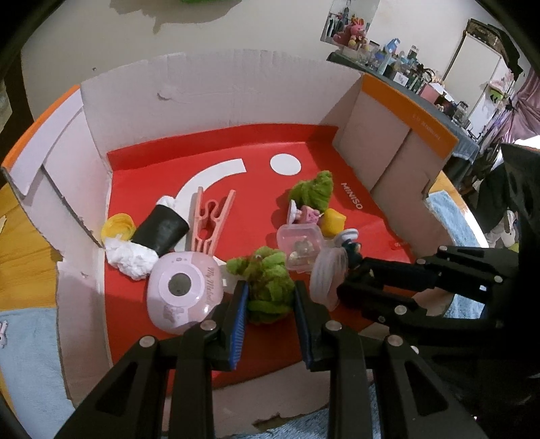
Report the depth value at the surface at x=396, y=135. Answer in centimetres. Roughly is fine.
15cm or so.

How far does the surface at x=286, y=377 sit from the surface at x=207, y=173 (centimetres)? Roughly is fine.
I get 18cm.

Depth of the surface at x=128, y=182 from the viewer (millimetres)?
Roughly 159mm.

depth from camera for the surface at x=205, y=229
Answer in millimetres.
Approximately 149mm.

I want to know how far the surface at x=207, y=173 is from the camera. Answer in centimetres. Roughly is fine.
18cm.

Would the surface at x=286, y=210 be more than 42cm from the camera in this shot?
No

